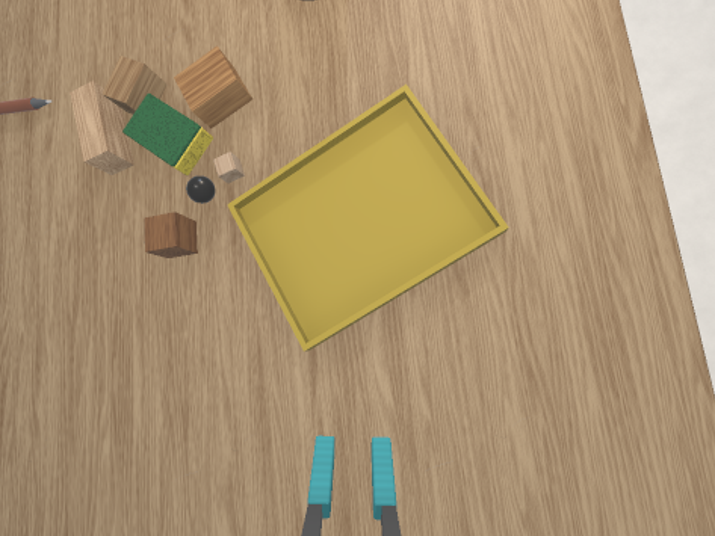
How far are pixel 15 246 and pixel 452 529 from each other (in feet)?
2.044

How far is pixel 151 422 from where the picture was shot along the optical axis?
44.1 cm

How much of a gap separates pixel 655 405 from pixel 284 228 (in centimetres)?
38.8

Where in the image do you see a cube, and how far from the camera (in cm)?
(170, 236), 42.9 cm

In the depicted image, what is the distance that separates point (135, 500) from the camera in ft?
1.410

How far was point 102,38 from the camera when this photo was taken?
0.549m

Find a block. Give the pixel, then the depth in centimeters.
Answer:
[229,168], 44.7 centimeters

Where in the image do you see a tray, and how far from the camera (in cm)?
[363,218], 42.5 cm

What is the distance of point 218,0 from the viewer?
1.694 ft

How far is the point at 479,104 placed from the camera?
16.59 inches

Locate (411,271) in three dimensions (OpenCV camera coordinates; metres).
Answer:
(0.055, 0.004, 0.405)

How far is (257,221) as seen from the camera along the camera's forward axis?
17.73 inches

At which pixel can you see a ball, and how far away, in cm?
(200, 189), 44.3 cm

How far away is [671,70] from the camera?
1122 millimetres

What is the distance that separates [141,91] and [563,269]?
1.685 ft

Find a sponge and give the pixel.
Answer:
(168, 133)

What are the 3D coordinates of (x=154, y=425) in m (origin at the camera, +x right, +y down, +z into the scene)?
(-0.227, 0.177, 0.440)

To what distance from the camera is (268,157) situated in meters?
0.464
